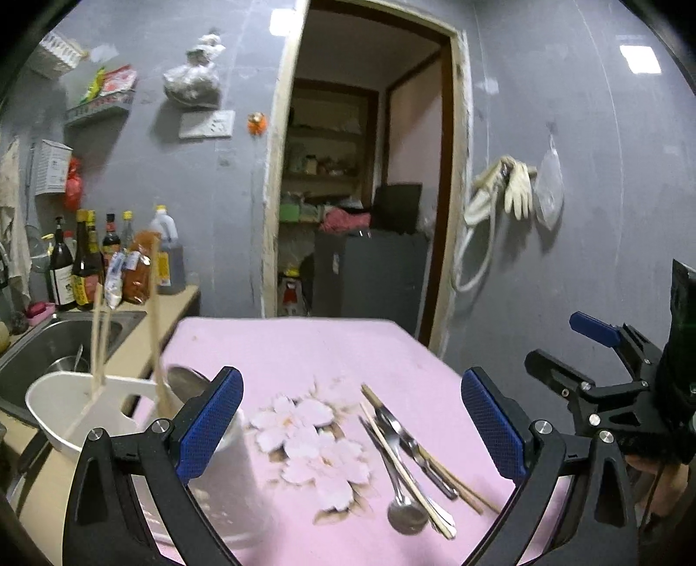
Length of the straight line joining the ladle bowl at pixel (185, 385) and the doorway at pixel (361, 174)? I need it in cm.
217.2 centimeters

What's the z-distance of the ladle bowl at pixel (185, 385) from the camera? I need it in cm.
11.9 centimeters

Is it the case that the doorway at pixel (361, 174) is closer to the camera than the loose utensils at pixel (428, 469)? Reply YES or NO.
NO

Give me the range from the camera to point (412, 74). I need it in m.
1.348 meters

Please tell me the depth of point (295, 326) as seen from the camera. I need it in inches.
20.5 inches

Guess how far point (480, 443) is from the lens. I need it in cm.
25.4 centimeters

